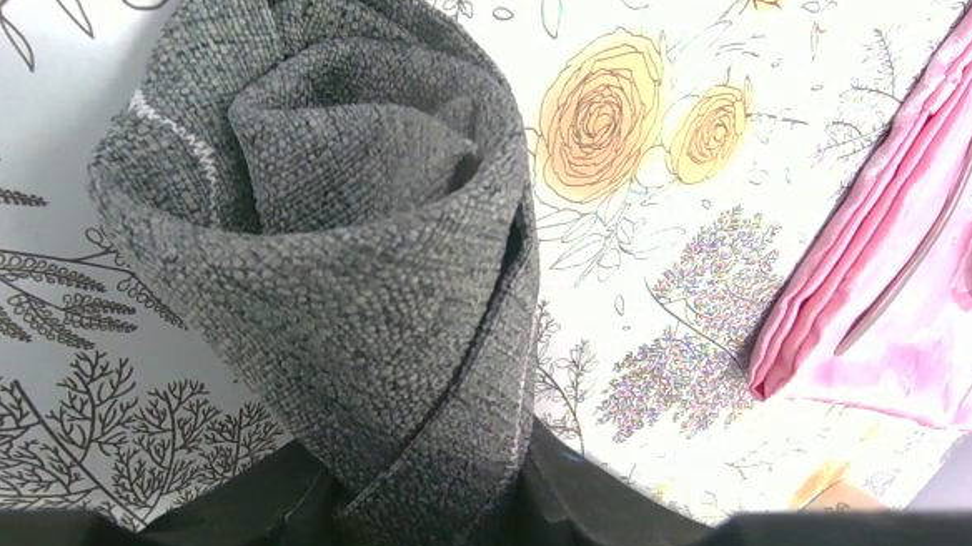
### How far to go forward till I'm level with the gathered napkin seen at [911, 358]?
0.133 meters

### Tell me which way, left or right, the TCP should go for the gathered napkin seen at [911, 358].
right

